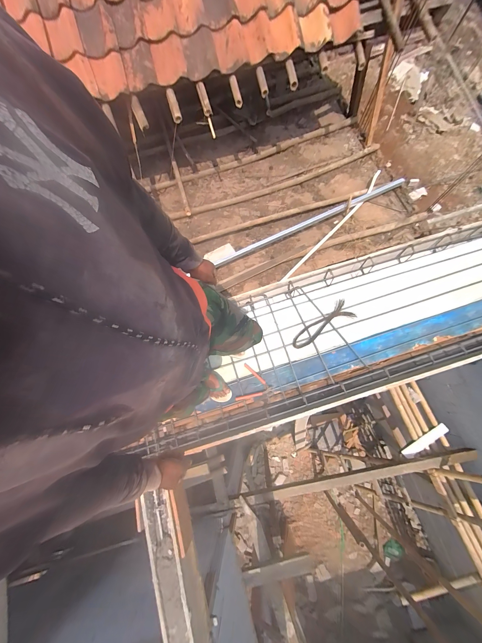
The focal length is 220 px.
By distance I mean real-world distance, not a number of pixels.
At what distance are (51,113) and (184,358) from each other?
271mm

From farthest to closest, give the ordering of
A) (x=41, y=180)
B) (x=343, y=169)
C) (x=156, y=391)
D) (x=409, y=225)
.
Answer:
(x=343, y=169) > (x=409, y=225) > (x=156, y=391) > (x=41, y=180)

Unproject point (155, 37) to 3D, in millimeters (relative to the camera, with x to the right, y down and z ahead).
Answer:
(-553, -1840, 1446)

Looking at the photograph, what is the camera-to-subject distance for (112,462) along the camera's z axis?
47.5cm

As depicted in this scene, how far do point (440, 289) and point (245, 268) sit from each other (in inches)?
53.05

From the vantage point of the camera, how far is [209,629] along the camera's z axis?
1.107m

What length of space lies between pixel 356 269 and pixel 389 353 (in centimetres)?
57.6

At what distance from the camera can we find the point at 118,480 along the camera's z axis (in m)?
0.444

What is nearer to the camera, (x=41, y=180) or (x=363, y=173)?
(x=41, y=180)

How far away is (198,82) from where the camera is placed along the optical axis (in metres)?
1.506

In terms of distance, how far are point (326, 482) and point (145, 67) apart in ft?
12.066

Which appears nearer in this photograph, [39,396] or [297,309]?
[39,396]

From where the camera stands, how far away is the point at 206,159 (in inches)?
91.61

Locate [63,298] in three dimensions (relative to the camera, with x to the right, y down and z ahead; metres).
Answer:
(-0.122, -0.016, 0.153)

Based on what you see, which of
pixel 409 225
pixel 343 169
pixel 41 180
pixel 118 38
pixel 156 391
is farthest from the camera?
pixel 343 169

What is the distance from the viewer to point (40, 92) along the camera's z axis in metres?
0.147

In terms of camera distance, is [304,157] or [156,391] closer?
[156,391]

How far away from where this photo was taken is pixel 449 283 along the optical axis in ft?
4.425

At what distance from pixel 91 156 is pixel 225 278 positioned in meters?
1.751

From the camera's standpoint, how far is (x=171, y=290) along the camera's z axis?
0.301 meters

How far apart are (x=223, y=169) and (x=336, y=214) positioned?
121.4 cm

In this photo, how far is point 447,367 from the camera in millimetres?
1219

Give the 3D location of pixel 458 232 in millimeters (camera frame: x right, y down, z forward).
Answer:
(1456, -593, 1492)
